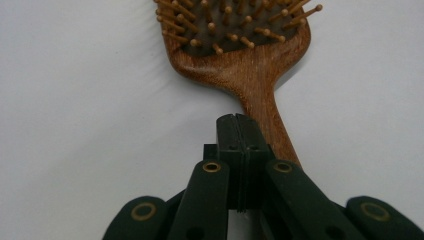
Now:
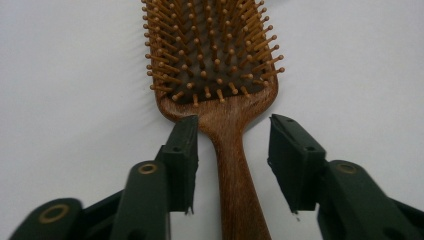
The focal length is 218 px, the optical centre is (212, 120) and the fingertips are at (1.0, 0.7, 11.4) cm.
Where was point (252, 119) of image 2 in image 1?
[284, 71]
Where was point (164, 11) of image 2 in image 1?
out of view
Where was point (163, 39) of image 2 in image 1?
out of view
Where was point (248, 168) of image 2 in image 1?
[284, 125]
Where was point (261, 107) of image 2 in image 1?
[293, 57]
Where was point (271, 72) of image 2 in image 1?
[303, 14]
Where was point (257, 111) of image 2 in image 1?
[289, 62]
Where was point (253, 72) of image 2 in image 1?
[283, 14]
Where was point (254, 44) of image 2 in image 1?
out of view
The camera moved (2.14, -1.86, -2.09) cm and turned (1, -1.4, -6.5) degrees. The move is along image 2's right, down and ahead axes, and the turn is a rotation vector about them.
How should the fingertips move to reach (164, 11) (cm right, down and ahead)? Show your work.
In image 1: out of view, so can't triangulate
Estimated depth ≈ 13.1 cm
Right of the camera = (x − centre x) × depth ÷ focal length = (164 − 212) × 13.1 ÷ 218 = -2.9 cm
Down from the camera = (y − centre y) × depth ÷ focal length = (11 − 120) × 13.1 ÷ 218 = -6.5 cm
From the fingertips = (right, down, depth) − fingertips = (-2.9, -6.5, 13.1) − (1.0, 0.7, 11.4) = (-3.9, -7.2, 1.7) cm
Between the fingers? no
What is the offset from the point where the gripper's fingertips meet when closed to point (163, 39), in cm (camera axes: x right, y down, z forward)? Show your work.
In image 1: out of view, so can't triangulate
Estimated depth ≈ 12.2 cm
Right of the camera = (x − centre x) × depth ÷ focal length = (163 − 212) × 12.2 ÷ 218 = -2.7 cm
Down from the camera = (y − centre y) × depth ÷ focal length = (39 − 120) × 12.2 ÷ 218 = -4.5 cm
From the fingertips = (right, down, depth) − fingertips = (-2.7, -4.5, 12.2) − (1.0, 0.7, 11.4) = (-3.7, -5.2, 0.8) cm
Between the fingers? no
